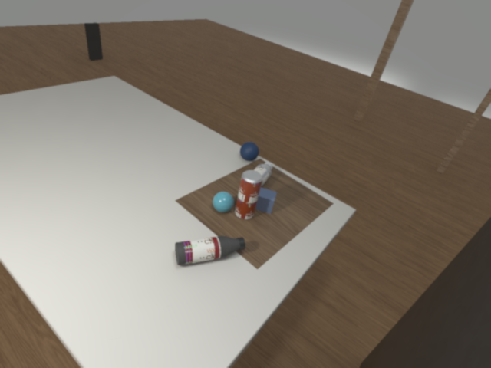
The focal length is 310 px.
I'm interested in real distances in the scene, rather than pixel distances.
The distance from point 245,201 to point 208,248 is 171 millimeters.
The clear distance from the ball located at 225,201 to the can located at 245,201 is 8 millimeters.
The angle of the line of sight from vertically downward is 53 degrees.
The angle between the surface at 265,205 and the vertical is 0 degrees.
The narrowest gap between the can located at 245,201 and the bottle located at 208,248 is 90 millimeters.
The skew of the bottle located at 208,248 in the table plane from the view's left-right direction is 20 degrees.
